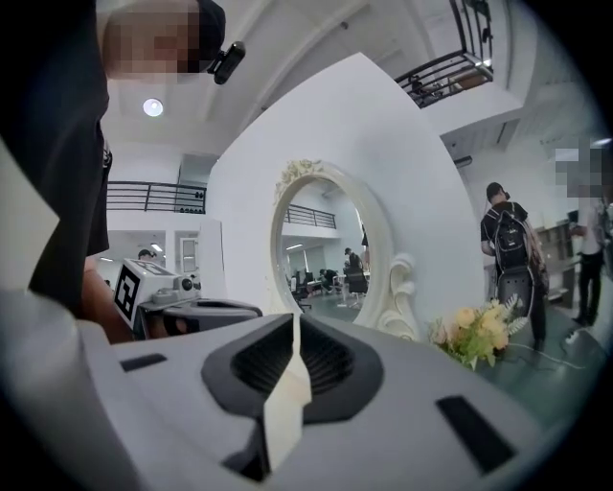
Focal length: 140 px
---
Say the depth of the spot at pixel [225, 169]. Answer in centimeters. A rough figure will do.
About 173 centimetres
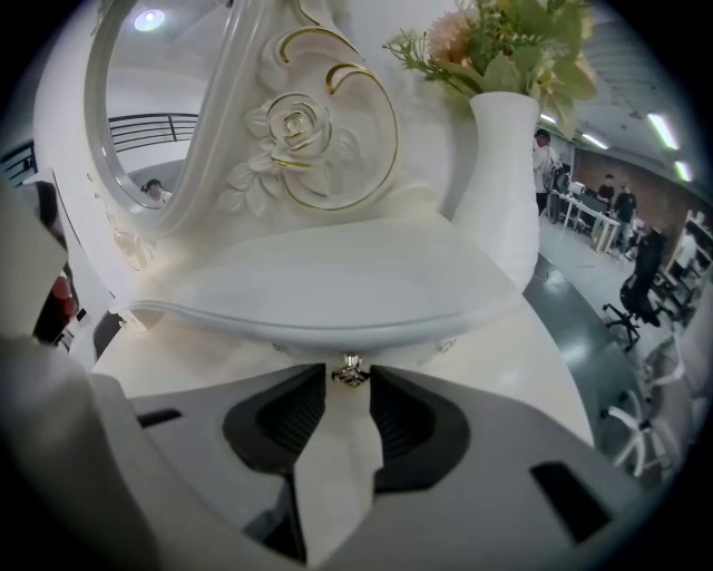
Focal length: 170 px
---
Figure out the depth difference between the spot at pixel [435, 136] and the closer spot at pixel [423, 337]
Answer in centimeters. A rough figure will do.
About 5 centimetres
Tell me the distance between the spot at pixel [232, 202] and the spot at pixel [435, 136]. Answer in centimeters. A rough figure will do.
About 23 centimetres
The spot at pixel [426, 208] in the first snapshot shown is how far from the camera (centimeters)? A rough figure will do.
About 27 centimetres
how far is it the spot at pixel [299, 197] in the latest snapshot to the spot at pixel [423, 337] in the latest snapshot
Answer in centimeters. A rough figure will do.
About 17 centimetres
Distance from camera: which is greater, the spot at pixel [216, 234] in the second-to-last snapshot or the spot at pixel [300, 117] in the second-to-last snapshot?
The spot at pixel [216, 234] in the second-to-last snapshot
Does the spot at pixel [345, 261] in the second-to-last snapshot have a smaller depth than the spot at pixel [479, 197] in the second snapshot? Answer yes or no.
No
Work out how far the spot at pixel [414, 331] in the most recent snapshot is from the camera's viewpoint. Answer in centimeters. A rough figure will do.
About 7 centimetres
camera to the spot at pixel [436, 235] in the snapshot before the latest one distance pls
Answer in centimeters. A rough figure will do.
About 26 centimetres
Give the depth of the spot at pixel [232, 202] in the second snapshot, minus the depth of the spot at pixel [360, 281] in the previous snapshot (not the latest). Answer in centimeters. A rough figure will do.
-23 centimetres
